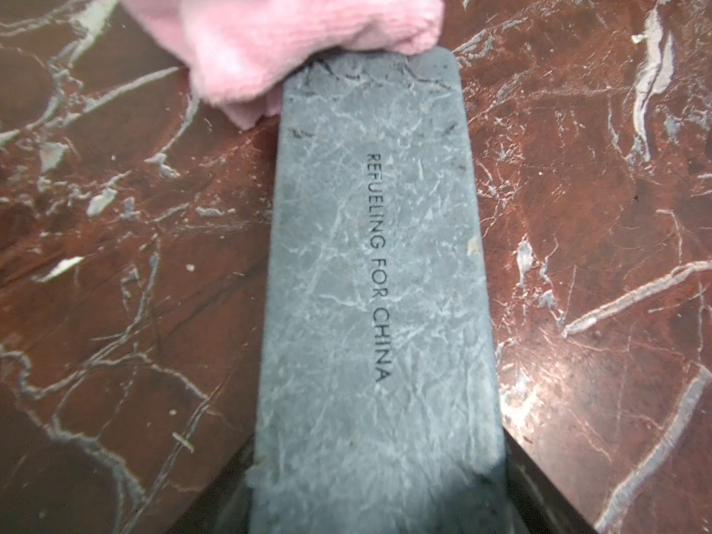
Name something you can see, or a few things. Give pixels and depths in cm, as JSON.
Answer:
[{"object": "cloth", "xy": [276, 42], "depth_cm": 10.3}]

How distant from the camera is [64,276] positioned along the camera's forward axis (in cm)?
12.5

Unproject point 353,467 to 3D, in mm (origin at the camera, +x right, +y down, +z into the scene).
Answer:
(0, 46, 74)

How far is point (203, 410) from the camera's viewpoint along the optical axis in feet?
0.365

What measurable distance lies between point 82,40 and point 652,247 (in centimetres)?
28.5

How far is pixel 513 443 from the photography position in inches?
3.07

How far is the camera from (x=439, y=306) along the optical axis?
0.084 meters

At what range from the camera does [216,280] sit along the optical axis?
124 mm

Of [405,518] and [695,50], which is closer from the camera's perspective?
[405,518]

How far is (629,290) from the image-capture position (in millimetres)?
120

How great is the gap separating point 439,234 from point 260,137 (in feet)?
0.321

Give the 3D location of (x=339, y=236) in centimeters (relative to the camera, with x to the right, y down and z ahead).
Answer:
(-0.4, -0.8, 9.1)

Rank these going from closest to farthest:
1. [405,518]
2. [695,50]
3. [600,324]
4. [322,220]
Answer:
[405,518], [322,220], [600,324], [695,50]

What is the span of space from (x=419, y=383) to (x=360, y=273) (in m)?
0.033

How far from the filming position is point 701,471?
102 millimetres

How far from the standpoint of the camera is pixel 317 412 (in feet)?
0.256

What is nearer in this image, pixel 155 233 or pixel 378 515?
pixel 378 515

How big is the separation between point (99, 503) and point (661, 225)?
0.799 ft
